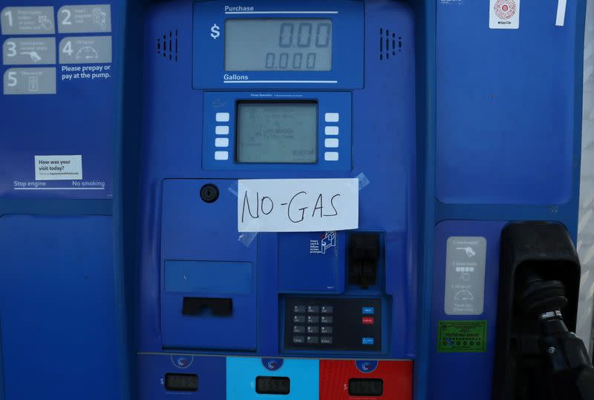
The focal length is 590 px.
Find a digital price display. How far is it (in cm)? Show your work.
Location: (278, 44)
Edges: (225, 44), (331, 44)
Span in the image = 331 − 225 = 106 px
Actual span ≈ 19.1 cm
Depth = focal length × actual span / span in the image = 590 × 19.1 / 106 = 106.3 cm
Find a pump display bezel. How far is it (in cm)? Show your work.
Location: (325, 130)
Edges: (203, 131), (350, 130)
Span in the image = √((350 − 203)² + (131 − 130)²) = 147 px
Actual span ≈ 26.0 cm
Depth = focal length × actual span / span in the image = 590 × 26.0 / 147 = 104.4 cm
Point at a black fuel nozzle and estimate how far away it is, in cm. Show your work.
Location: (539, 294)
Edges: (517, 285), (566, 305)
Span in the image = √((566 − 517)² + (305 − 285)²) = 53 px
Actual span ≈ 9.0 cm
Depth = focal length × actual span / span in the image = 590 × 9.0 / 53 = 100.2 cm
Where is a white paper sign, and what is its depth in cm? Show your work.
Location: (296, 205)
Edges: (237, 206), (357, 203)
Span in the image = √((357 − 237)² + (206 − 203)²) = 120 px
Actual span ≈ 20.9 cm
Depth = focal length × actual span / span in the image = 590 × 20.9 / 120 = 102.8 cm
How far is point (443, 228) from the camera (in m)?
1.063
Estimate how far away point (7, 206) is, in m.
1.117
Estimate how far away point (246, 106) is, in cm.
105.5
